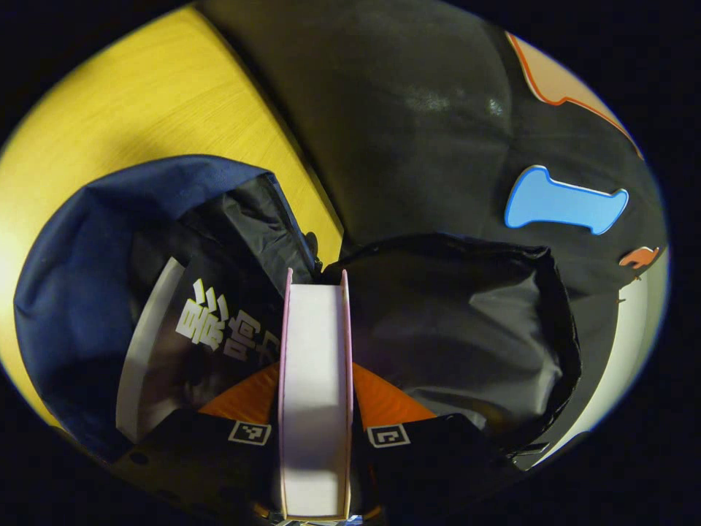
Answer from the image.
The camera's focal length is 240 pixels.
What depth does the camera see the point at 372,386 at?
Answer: 11 centimeters or so.
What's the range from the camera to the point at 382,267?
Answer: Roughly 18 centimeters from the viewpoint.
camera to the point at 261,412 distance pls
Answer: It's roughly 8 centimeters from the lens.
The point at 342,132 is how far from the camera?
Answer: It's about 26 centimeters away.
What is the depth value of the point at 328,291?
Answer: Looks like 14 centimeters.
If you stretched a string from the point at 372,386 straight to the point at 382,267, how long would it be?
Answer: 10 centimeters or so.
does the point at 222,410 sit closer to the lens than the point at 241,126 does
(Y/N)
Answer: Y
